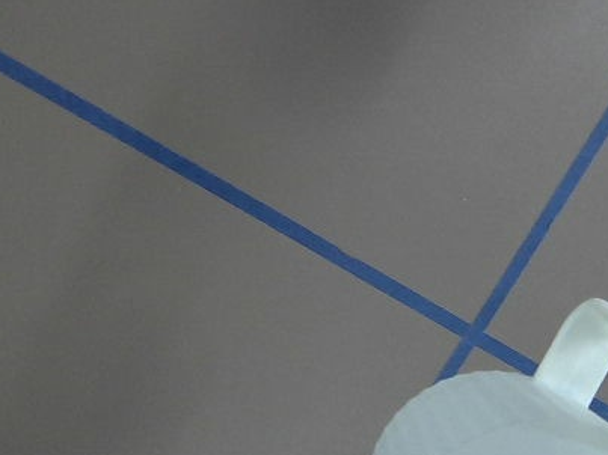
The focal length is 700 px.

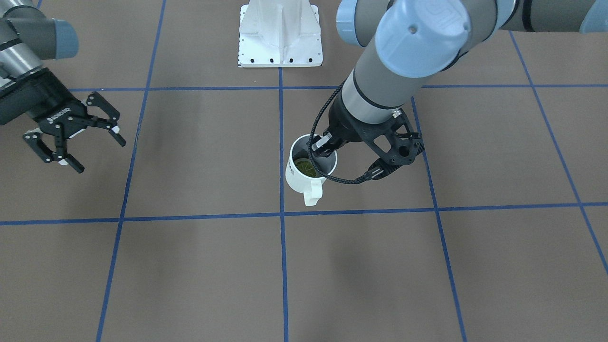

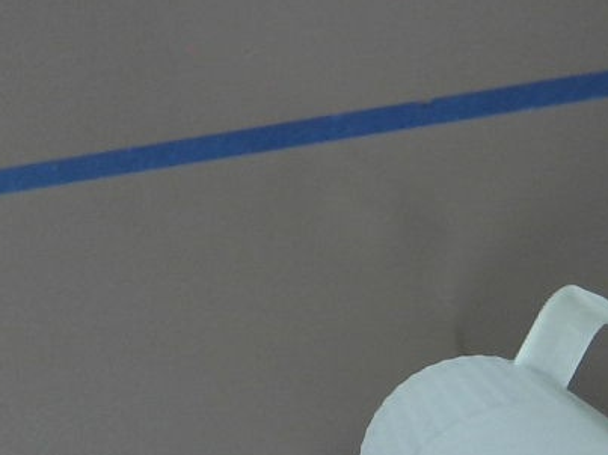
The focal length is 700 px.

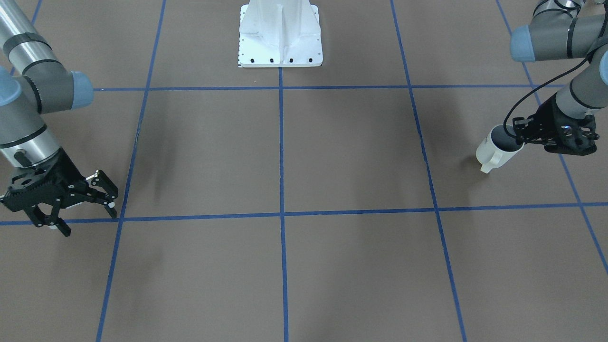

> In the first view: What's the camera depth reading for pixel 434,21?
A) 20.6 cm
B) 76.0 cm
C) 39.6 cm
C
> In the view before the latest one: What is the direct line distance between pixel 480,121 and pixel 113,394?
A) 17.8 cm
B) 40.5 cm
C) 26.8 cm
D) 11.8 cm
A
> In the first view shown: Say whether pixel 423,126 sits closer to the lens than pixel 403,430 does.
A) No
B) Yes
A
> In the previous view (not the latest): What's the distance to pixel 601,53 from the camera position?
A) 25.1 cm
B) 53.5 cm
A
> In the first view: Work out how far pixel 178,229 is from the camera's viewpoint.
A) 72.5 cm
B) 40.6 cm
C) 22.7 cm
B
